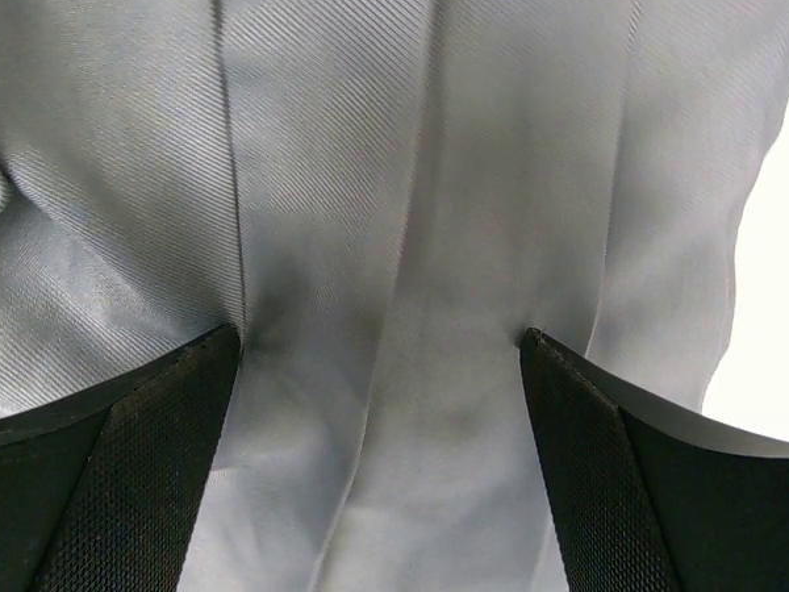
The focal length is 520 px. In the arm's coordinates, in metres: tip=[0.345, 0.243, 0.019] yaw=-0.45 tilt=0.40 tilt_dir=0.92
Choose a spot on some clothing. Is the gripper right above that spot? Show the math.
Clothing: pixel (393, 165)
Where the gripper would land: (378, 338)
Gap right in the image ≈ 0.005 m
Gap up in the image ≈ 0.052 m
Image right, in the arm's axes = (cos(yaw), sin(yaw)) = (cos(-0.45), sin(-0.45)) = (0.900, -0.435)
Image up, in the arm's axes = (-sin(yaw), cos(yaw)) = (0.435, 0.900)
Move = gap right × image right + gap up × image up = 0.005 × (0.900, -0.435) + 0.052 × (0.435, 0.900) = (0.027, 0.045) m
Target = tip + move = (0.345, 0.243) + (0.027, 0.045) = (0.372, 0.288) m
Distance to move = √(0.027² + 0.045²) = 0.052 m
Lined up (within 0.02 m)? 0.052 ≥ 0.02, so no
